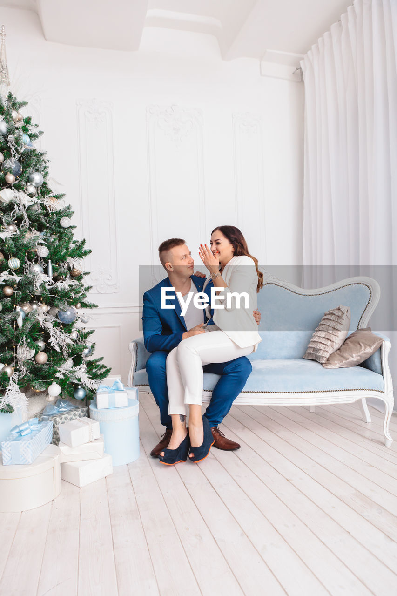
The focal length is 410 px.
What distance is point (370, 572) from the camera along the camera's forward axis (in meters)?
1.23

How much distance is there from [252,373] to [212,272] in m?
0.62

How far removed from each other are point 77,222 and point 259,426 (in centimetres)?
229

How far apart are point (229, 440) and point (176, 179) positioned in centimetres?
250

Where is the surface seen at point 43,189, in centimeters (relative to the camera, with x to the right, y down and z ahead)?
(-85, -59, 223)

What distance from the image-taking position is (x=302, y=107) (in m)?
4.19

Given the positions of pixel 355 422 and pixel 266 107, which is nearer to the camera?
pixel 355 422

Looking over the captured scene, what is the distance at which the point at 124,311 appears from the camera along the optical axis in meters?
3.69

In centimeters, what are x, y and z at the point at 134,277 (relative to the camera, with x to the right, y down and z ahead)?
(-59, -19, 372)

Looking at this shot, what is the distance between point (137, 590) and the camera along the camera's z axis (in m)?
1.19

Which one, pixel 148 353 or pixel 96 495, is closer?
pixel 96 495

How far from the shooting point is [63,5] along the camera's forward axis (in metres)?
3.04

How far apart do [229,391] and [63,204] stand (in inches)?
83.7

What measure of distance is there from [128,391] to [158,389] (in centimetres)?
16

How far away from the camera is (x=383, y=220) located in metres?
3.04

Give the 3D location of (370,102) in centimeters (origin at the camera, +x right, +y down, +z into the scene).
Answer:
(133, -151, 313)

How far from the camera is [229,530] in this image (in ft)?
4.81

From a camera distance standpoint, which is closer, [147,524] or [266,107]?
[147,524]

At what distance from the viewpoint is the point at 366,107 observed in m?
3.15

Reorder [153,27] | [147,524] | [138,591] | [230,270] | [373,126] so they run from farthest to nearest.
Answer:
[153,27] > [373,126] > [230,270] > [147,524] > [138,591]

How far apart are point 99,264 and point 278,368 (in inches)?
77.4

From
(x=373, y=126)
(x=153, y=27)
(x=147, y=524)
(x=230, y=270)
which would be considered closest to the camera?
(x=147, y=524)

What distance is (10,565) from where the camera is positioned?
51.8 inches
